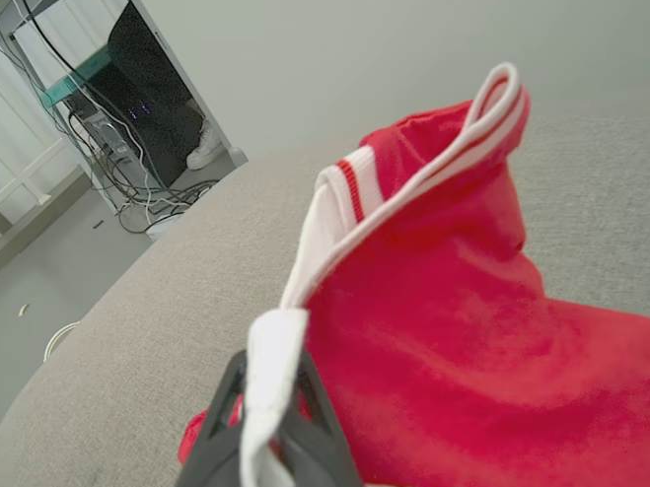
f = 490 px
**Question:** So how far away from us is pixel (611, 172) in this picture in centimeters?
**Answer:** 29.5 cm

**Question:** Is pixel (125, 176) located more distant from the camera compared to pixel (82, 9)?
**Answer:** Nope

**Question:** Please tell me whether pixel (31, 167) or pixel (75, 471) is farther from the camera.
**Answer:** Pixel (31, 167)

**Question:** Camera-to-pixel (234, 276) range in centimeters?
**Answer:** 39.8 cm

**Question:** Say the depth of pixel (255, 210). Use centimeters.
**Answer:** 49.2 cm

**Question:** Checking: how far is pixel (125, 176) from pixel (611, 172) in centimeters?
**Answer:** 164.4 cm

